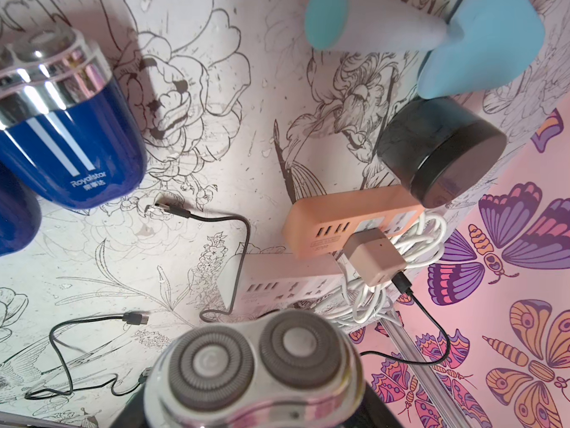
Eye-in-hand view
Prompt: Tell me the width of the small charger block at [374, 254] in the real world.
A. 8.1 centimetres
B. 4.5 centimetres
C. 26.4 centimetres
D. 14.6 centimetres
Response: B

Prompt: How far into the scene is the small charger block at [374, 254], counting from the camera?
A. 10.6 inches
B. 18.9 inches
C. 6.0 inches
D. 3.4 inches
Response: A

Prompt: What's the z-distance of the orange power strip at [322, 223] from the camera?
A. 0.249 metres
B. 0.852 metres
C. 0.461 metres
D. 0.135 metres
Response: A

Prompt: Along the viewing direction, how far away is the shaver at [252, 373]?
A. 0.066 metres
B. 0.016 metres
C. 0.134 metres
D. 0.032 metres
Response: A

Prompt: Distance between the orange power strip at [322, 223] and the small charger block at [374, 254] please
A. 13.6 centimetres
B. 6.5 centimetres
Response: B

